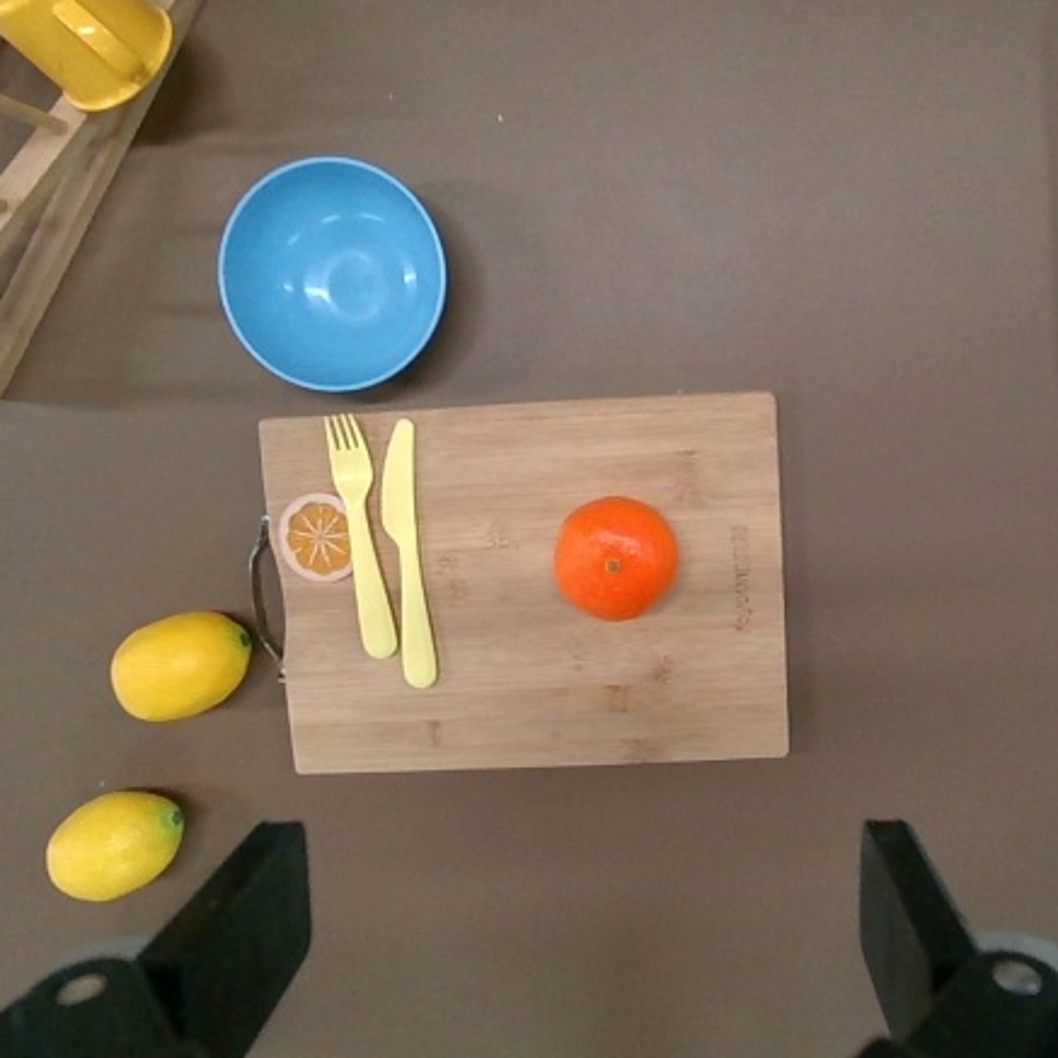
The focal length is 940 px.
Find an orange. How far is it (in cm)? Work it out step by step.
Location: (616, 555)
Endpoints: (616, 497), (616, 621)
Size in the image = 621 − 497 = 124 px
Real size ≈ 7.3 cm
Depth = focal length × real size ÷ size in the image = 940 × 7.3 ÷ 124 = 55.3 cm
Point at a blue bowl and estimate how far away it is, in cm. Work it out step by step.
Location: (330, 248)
Endpoints: (331, 158), (331, 391)
Size in the image = 391 − 158 = 233 px
Real size ≈ 13.6 cm
Depth = focal length × real size ÷ size in the image = 940 × 13.6 ÷ 233 = 54.9 cm
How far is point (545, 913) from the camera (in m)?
0.642
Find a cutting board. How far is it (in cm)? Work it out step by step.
Location: (545, 683)
Endpoints: (285, 594), (781, 574)
Size in the image = √((781 − 285)² + (594 − 574)²) = 496 px
Real size ≈ 32.1 cm
Depth = focal length × real size ÷ size in the image = 940 × 32.1 ÷ 496 = 60.8 cm
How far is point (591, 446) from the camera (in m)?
0.591
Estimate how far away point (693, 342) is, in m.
0.595
